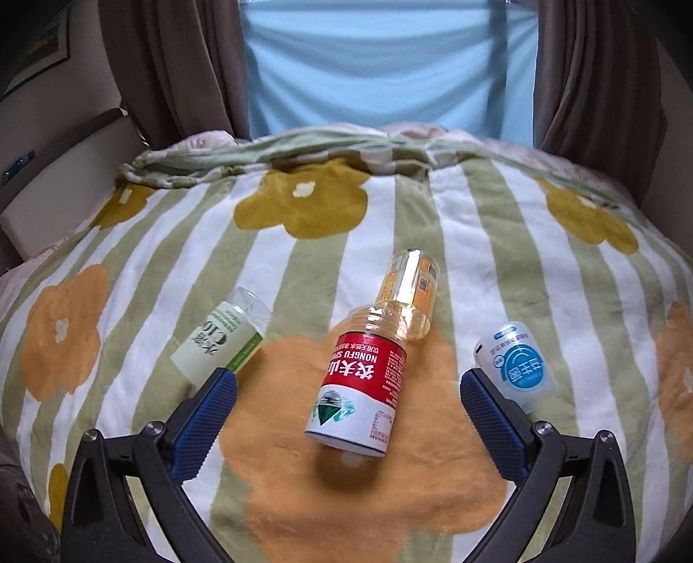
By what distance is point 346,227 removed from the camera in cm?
37.0

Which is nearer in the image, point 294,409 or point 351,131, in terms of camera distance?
point 294,409

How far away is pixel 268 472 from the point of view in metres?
0.184

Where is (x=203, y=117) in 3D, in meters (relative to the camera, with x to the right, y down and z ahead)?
(-0.466, -0.591, 0.638)

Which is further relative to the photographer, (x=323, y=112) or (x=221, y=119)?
(x=323, y=112)

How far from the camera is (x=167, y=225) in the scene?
0.419m

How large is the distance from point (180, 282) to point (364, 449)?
334 millimetres

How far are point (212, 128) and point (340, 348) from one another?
886mm

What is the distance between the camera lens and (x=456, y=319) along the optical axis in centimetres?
26.5

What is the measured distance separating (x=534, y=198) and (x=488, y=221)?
119 millimetres

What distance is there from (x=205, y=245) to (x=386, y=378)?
34.9 centimetres

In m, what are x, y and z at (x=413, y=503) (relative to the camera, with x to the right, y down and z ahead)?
(0.054, 0.163, 0.156)

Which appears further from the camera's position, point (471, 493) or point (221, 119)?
point (221, 119)

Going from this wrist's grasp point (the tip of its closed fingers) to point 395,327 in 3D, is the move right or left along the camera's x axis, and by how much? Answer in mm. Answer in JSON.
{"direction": "right", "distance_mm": 41}

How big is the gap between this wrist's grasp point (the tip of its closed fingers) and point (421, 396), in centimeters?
12.4

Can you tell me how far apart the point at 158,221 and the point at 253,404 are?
442mm

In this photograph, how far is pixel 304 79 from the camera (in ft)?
2.276

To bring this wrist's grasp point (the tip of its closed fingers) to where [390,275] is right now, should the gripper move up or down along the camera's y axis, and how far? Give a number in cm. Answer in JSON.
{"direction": "up", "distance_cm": 5.6}

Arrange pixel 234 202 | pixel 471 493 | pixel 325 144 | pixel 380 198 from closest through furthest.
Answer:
pixel 471 493 → pixel 380 198 → pixel 234 202 → pixel 325 144

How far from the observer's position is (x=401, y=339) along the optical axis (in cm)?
21.8

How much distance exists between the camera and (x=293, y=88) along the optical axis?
0.723 m

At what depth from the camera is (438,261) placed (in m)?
0.317

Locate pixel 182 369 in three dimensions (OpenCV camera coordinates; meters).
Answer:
(-0.145, 0.066, 0.200)

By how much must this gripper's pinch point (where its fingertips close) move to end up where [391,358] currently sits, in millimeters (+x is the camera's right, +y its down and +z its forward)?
(35, 12, 69)

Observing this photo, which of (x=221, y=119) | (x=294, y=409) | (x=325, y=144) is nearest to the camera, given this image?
(x=294, y=409)

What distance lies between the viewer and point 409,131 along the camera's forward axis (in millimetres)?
582

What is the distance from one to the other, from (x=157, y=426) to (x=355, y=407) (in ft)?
0.433
